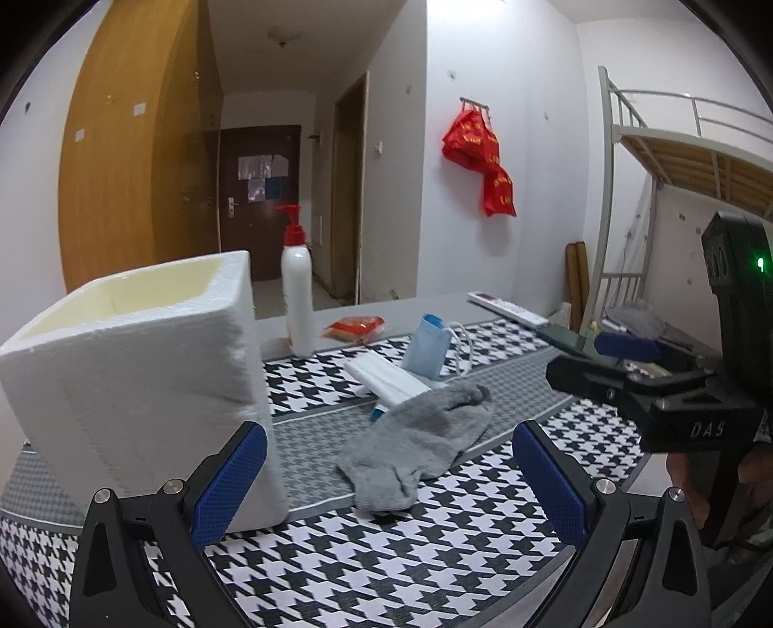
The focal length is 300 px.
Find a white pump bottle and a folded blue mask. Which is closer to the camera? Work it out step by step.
White pump bottle: at (297, 294), depth ≈ 35.2 cm
Folded blue mask: at (428, 349), depth ≈ 31.0 cm
Comparison: 31.0 < 35.2
Answer: folded blue mask
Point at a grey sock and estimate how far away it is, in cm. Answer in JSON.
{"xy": [416, 447], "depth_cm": 24.5}
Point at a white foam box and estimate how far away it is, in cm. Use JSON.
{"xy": [140, 377], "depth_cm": 9.6}
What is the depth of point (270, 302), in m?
2.847
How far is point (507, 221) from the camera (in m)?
1.591
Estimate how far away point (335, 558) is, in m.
0.152
